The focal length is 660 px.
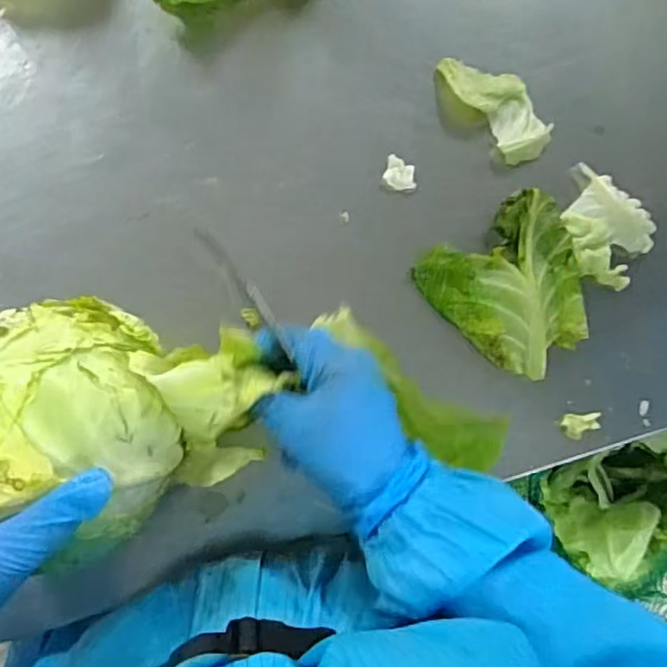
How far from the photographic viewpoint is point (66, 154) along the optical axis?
0.451 metres

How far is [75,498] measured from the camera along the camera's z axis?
0.957 ft

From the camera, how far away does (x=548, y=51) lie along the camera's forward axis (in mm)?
489

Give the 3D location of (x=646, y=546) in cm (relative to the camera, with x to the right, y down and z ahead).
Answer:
(36.7, 25.0, 77.3)

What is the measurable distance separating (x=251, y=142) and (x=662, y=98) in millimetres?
305

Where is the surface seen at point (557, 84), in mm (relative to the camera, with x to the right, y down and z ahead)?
(166, -184, 488)

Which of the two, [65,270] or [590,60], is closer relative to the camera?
[65,270]

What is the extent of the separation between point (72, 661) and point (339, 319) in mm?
251

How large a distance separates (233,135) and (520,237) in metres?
0.210

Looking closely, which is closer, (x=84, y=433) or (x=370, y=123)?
(x=84, y=433)

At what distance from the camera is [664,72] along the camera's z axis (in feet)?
1.601

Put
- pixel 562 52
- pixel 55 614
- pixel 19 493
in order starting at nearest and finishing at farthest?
pixel 19 493 → pixel 55 614 → pixel 562 52

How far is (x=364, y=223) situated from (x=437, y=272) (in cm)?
6.1

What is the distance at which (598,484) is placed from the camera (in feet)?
2.674

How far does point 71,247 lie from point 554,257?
0.327m

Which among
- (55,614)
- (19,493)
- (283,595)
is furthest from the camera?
(55,614)

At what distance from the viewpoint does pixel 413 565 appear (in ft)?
1.069

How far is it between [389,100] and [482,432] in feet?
0.780

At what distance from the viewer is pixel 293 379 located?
14.25 inches

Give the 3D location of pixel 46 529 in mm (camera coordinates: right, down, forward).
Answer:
(-126, 86, 289)

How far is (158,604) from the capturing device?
14.72 inches

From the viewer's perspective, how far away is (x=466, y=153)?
467 mm

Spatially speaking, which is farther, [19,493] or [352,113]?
[352,113]
